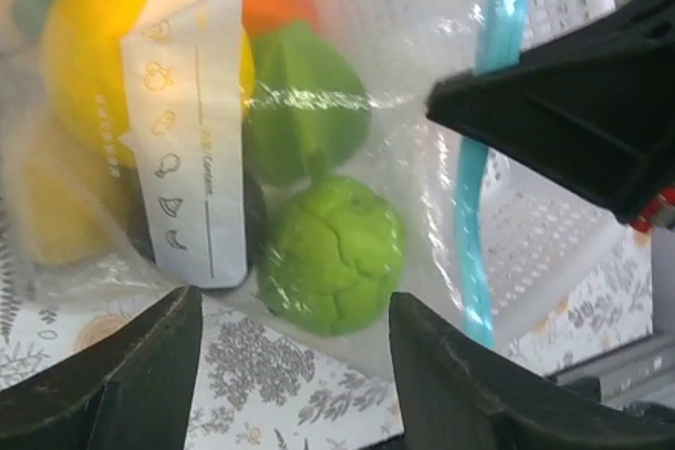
In the picture, would the green toy fruit at pixel column 332, row 257 be moved right or left to get to the bag at pixel column 216, row 66? -> Left.
Does the green toy fruit at pixel column 332, row 257 measure wider than 0.1 m? Yes or no? -> No.
vertically in the picture, does the wrinkled green fruit at pixel column 308, row 115 go down or up to reach the green toy fruit at pixel column 332, row 257? -> Down.
To put the green toy fruit at pixel column 332, row 257 at the bag at pixel column 216, row 66, which way in the frame must it move? Answer with up or down. -> Up.
